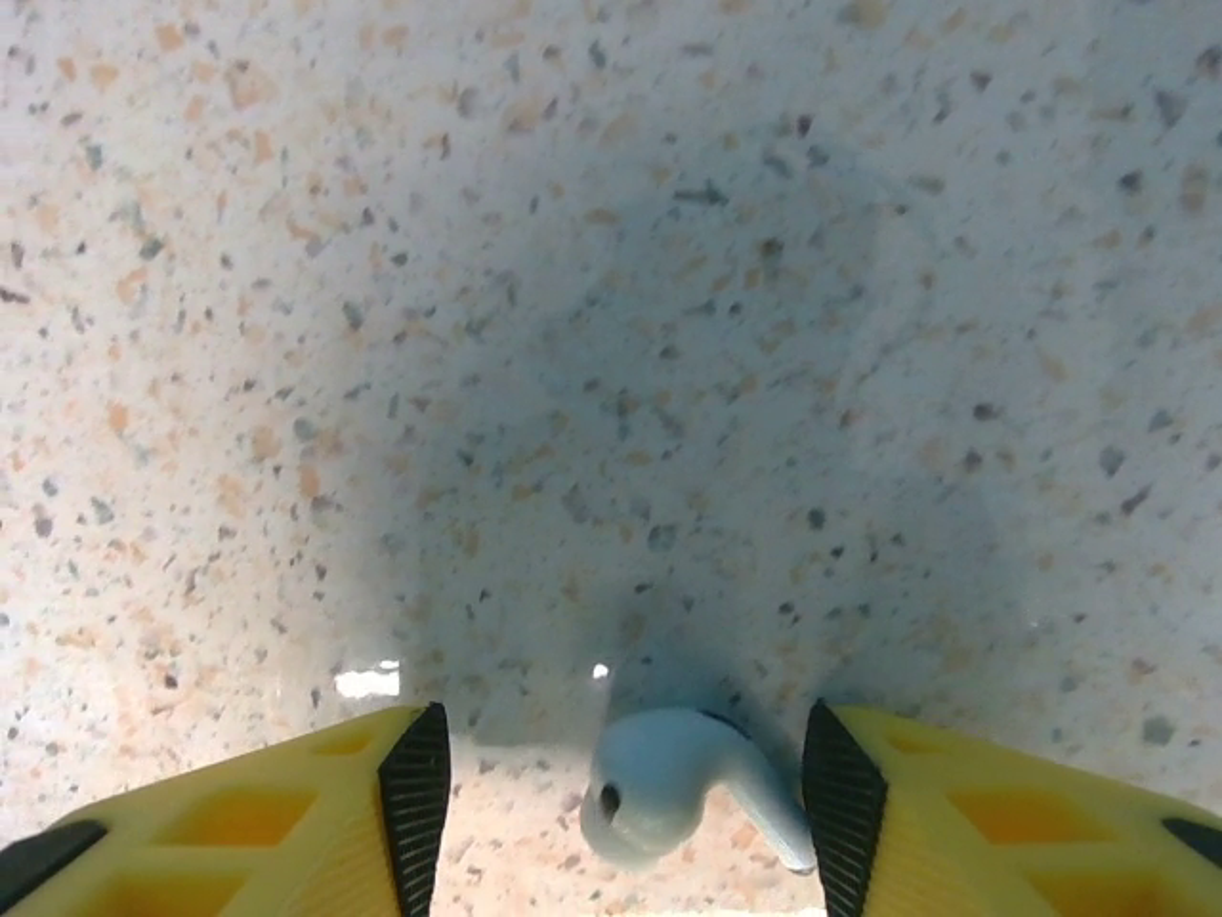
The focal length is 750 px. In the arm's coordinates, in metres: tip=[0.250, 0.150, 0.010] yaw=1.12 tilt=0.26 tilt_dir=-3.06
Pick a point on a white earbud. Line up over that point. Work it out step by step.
White earbud: at (659, 759)
Where the gripper would land: (624, 743)
Gap right in the picture ≈ 0.005 m
Gap up in the picture ≈ 0.002 m
Picture right, in the arm's axes = (cos(yaw), sin(yaw)) = (cos(1.12), sin(1.12)) = (0.436, 0.900)
Picture up, in the arm's axes = (-sin(yaw), cos(yaw)) = (-0.900, 0.436)
Move = gap right × picture right + gap up × picture up = 0.005 × (0.436, 0.900) + 0.002 × (-0.900, 0.436) = (0.000, 0.005) m
New position = tip + move = (0.250, 0.150) + (0.000, 0.005) = (0.250, 0.155) m
Distance to move = √(0.000² + 0.005²) = 0.005 m
Lined up to begin with (within 0.02 m)? 0.005 < 0.02, so yes
